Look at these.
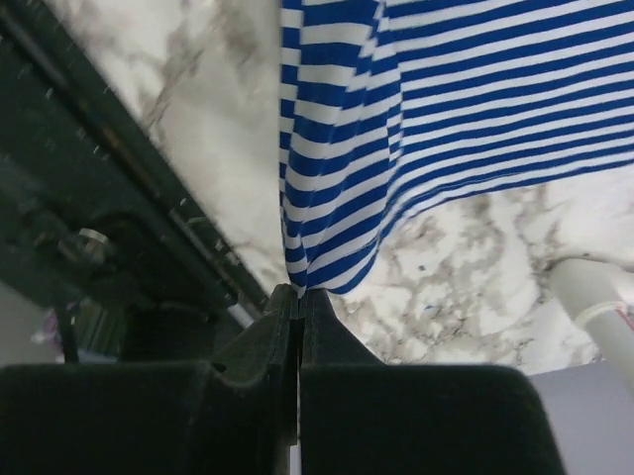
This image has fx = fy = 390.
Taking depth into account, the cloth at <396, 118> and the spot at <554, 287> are 7.8 inches apart.
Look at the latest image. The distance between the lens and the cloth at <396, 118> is 7.2 inches.
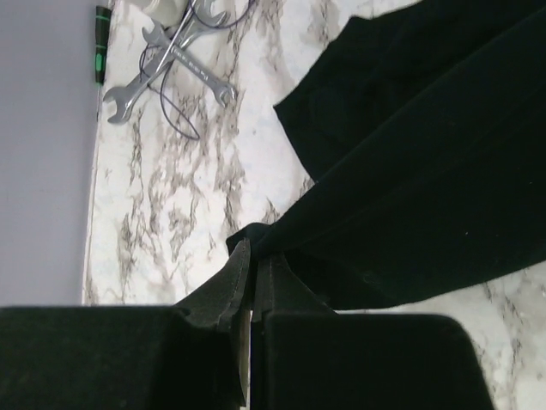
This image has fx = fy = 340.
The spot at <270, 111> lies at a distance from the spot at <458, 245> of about 8.6 inches.
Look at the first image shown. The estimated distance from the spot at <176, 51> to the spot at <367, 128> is 3.5 inches.
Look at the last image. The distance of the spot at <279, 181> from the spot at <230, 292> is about 10.7 inches.
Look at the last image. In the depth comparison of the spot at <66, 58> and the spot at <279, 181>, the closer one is the spot at <279, 181>.
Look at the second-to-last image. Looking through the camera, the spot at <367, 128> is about 7.0 inches away.
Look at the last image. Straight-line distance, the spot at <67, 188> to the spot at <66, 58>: 6.8 inches.
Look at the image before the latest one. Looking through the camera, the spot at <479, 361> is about 15.7 inches away.
